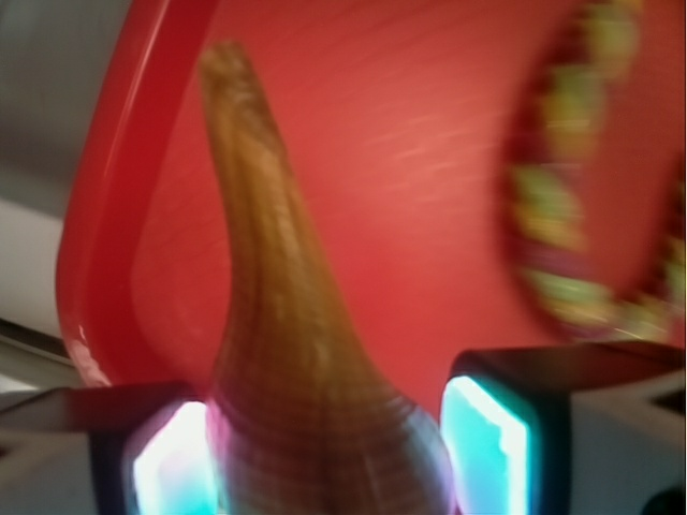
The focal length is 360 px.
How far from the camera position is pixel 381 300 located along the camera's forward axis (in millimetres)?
118

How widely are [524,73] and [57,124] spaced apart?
14.5 cm

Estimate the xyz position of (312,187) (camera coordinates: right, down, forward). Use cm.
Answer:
(-0.4, -2.3, 10.8)

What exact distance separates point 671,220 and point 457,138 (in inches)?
3.36

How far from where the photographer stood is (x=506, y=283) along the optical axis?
0.386 feet

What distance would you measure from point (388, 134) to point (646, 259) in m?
0.103

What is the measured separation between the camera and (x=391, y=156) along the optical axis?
0.107 metres

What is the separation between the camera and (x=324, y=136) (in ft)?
0.343

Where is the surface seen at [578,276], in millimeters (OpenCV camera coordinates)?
(84, 4, 113)

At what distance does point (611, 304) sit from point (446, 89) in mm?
92

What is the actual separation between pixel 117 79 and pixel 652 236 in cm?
17.8

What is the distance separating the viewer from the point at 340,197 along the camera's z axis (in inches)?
4.29

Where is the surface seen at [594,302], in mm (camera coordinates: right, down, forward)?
(91, 13, 115)

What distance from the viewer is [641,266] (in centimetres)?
11.6

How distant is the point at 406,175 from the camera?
0.108 meters

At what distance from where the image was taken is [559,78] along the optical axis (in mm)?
100

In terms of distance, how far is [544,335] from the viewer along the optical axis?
0.124 metres

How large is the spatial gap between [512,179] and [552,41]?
0.140 ft
